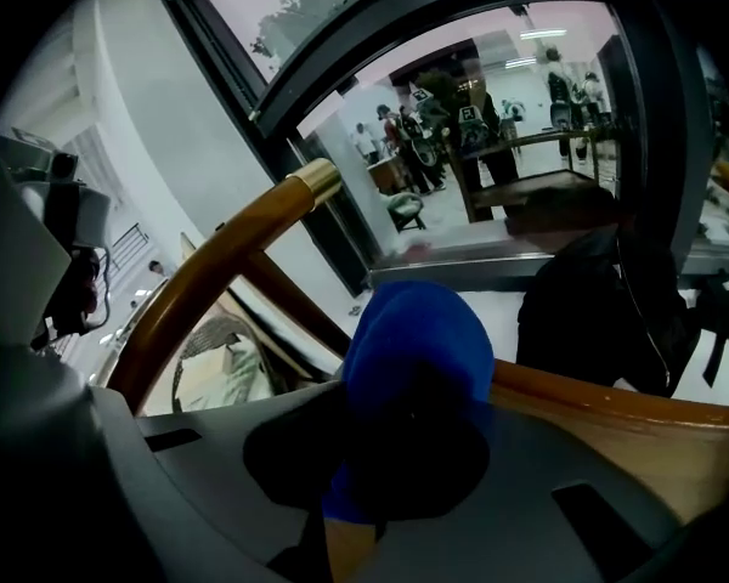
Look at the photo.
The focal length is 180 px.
does point column 430, row 301 sit further than 20 cm away from the lens
=> no
How far away from the viewer does point column 352, row 390 sit?
=> 8.9 cm
Can you estimate how far point column 459, row 258 is from point column 383, row 270?
=> 28.6 cm
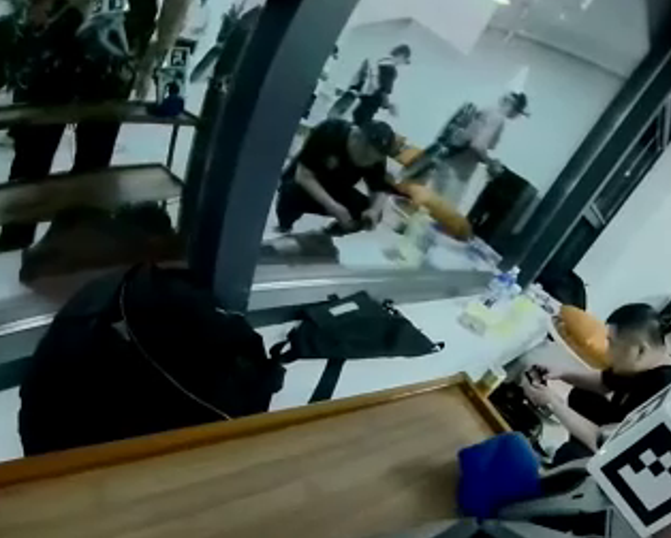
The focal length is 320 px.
does point column 511, row 336 sit further than 90 cm away from the lens
=> yes
How far away from the viewer does point column 242, row 455 sit?
=> 22.9 cm
Can you estimate how far point column 242, row 455 is from point column 398, row 402?
=> 16.3 cm
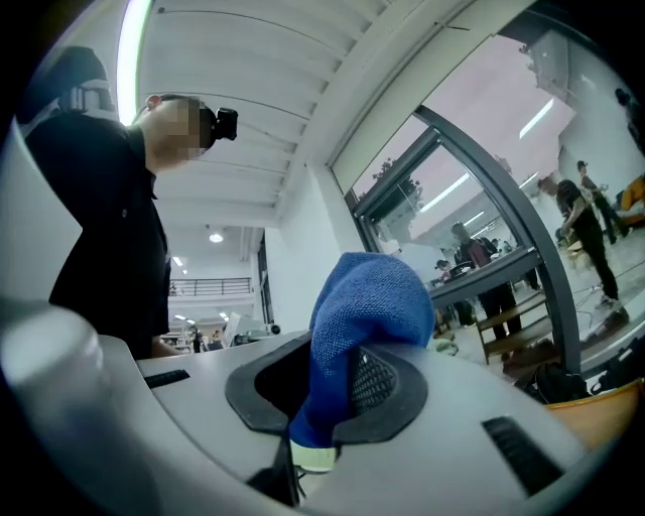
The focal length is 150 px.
does point column 313, row 346 sit further than 12 cm away from the lens
=> no
How far away from the viewer does point column 321, row 325 sit?
=> 8.3 cm
Can you estimate how far point column 466, row 246 is from point column 313, row 346?
=> 90.9 cm
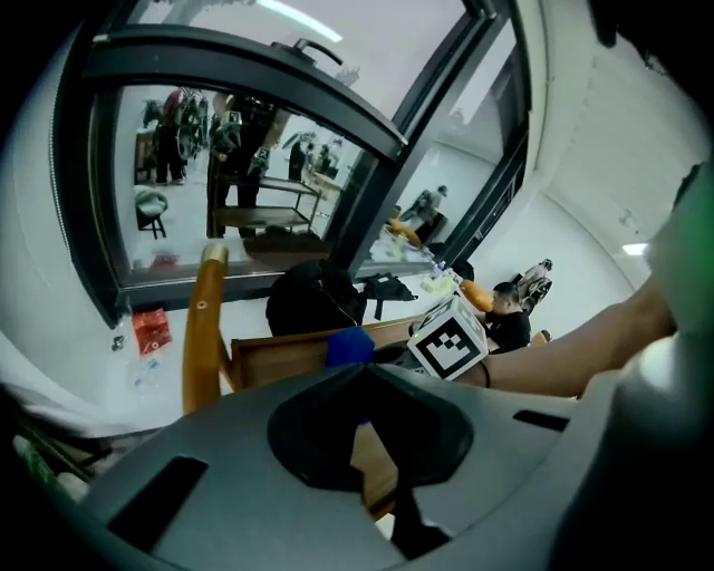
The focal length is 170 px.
does point column 468, row 232 sit further than 80 cm away from the lens
=> yes
How far away from the viewer does point column 380, row 146 sit?
=> 44.7 cm
Can you estimate how far point column 389, row 197 is from point column 502, row 263?
=> 284.2 cm
